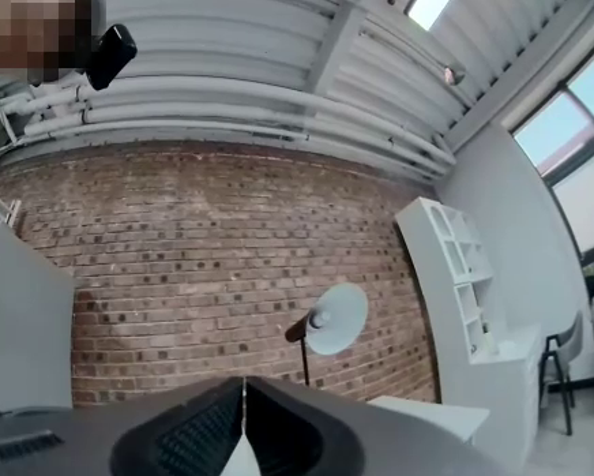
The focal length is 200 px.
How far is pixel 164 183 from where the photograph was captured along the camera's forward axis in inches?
41.17

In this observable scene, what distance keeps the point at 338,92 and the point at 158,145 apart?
1500 millimetres

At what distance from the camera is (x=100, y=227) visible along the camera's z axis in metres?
0.764

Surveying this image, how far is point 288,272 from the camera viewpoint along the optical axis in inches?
43.40

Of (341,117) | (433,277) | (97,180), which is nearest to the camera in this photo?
(97,180)

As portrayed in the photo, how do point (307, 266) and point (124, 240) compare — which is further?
point (307, 266)

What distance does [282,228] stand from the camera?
122.7 centimetres

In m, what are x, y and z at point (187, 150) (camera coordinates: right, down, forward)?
(-0.708, -0.620, 1.238)

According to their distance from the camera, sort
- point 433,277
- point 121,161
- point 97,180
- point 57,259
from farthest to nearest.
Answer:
point 433,277 > point 121,161 > point 97,180 > point 57,259

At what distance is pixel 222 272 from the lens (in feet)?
3.105

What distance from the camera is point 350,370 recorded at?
0.988m

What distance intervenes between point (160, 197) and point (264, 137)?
0.960 metres

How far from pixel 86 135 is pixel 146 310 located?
140.5 centimetres

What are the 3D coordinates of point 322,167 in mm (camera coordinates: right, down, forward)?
(213, -574, 1700)

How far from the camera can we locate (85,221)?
73.6cm

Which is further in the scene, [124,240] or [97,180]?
[97,180]

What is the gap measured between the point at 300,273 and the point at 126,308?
899mm

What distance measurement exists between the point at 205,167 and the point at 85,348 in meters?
1.215

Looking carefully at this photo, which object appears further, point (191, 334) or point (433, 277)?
point (433, 277)

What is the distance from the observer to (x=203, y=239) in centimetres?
98.5

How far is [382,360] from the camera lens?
1.099 m

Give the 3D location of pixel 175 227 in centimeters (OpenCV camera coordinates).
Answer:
(-62.4, -7.4, 94.8)

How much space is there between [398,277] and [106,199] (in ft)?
6.404
